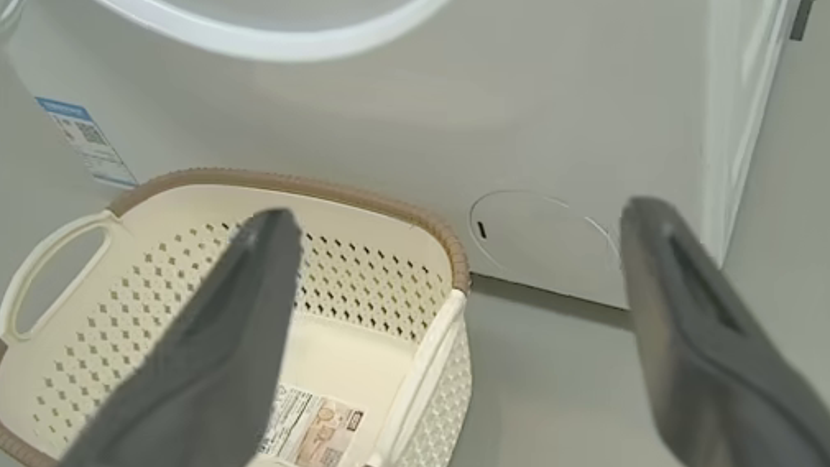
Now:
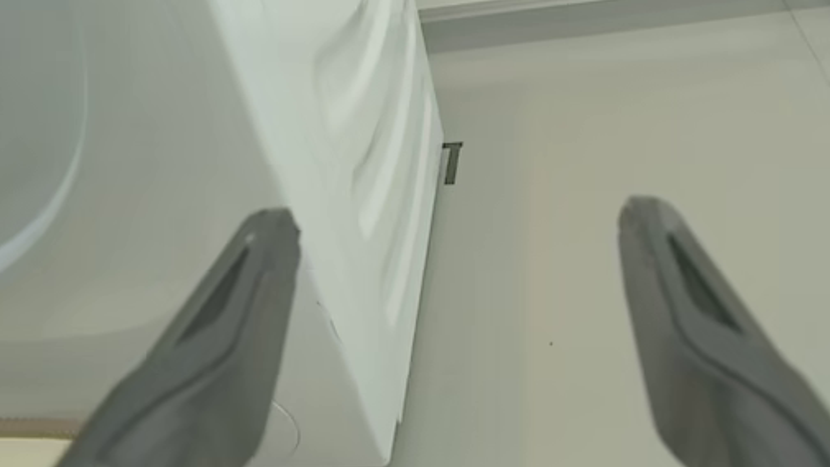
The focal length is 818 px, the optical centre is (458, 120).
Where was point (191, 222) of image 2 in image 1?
[595, 32]
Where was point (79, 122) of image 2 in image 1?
out of view
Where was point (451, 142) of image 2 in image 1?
out of view
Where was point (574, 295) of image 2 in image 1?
out of view
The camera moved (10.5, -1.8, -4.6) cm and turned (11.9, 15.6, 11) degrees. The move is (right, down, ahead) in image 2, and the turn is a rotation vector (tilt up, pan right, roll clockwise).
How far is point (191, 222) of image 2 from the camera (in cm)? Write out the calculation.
In image 1: (595, 32)
Lens distortion: small
With the camera's turn undone = (595, 32) rotated by (-11.9, -15.6, -11) degrees = (368, 200)
Parallax in x = 368 - 191 = 177 px
Pixels from centre = 368 - 458 = -90 px
Depth = (focal length * move right - pixels from centre * move ahead) / parallax = (818 * 10.5 - (-90) * (-4.6)) / 177 = (8589 - 414) / 177 = 8175 / 177 = 46.2 cm
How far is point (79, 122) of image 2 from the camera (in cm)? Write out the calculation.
In image 1: out of view, so can't triangulate
Depth ~ 43.3 cm
